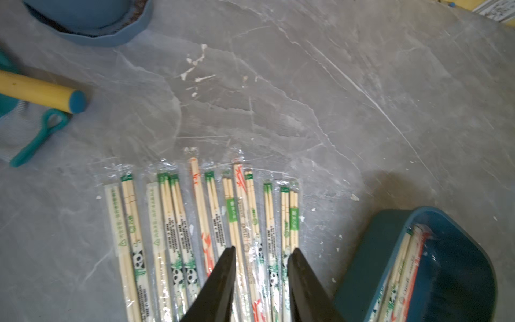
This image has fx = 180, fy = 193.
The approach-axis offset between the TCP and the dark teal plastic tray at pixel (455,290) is 8.6 centimeters.
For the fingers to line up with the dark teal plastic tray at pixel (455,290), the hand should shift 28.2 centimeters right.
